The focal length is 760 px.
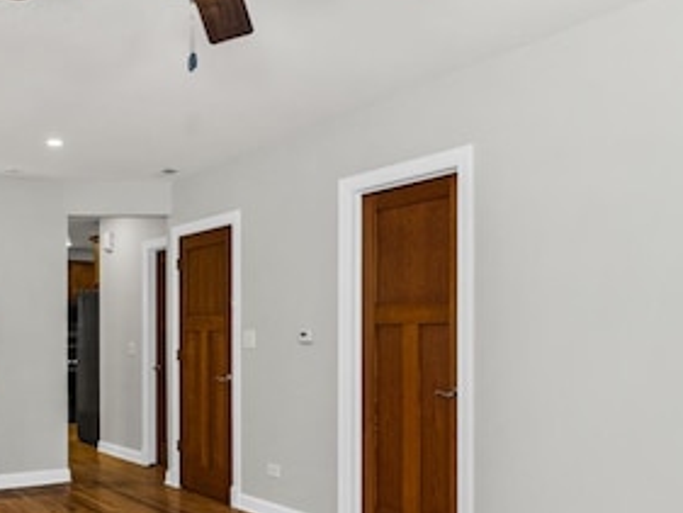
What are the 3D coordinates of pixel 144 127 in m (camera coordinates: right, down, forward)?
(-1.25, -0.81, 4.77)

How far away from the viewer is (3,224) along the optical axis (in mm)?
5883

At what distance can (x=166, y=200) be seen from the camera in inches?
246

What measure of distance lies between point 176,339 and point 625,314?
3.71 m

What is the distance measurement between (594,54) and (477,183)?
738mm

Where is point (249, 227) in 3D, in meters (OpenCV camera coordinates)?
(-0.67, -0.20, 5.40)

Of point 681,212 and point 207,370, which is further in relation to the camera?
point 207,370

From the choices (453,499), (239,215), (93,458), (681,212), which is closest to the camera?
(681,212)

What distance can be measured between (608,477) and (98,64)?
2.95 m

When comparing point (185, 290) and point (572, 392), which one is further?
point (185, 290)

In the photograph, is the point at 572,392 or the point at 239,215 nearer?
the point at 572,392

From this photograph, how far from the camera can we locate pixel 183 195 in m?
6.10

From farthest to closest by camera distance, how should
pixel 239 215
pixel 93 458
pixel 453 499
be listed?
pixel 93 458, pixel 239 215, pixel 453 499

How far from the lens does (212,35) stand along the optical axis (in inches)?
98.9

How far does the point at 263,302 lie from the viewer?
5207 mm

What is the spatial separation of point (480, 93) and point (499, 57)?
18 cm

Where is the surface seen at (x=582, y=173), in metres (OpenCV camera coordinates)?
(0.99, -0.33, 3.58)

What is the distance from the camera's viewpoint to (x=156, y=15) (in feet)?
10.4

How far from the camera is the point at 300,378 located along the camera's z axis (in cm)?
489

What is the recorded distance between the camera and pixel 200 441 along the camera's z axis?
579 centimetres

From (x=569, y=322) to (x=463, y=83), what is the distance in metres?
1.31

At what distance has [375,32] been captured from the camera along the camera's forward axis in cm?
353

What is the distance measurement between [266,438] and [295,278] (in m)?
1.13
